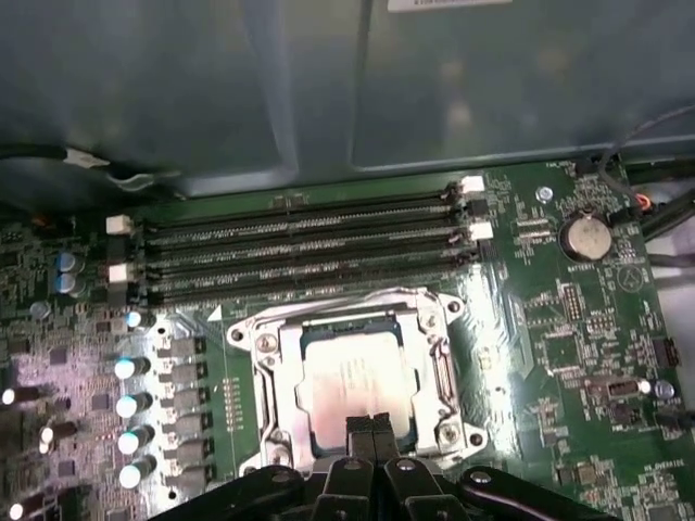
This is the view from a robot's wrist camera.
Q: Range to the green board located at (565,327) (cm)?
A: 19.1 centimetres or so.
Q: Find the depth of the point at (357,291). Use cm.
A: The camera is 18.7 centimetres from the point at (357,291).
Q: Between the socket located at (273,375) and the point at (687,394), what's the distance (cm)?
A: Roughly 19.5 centimetres.
Q: Quick one: how much further out is the chip located at (357,384) than the point at (49,88) (cm)?
A: The chip located at (357,384) is farther by 6.0 centimetres.
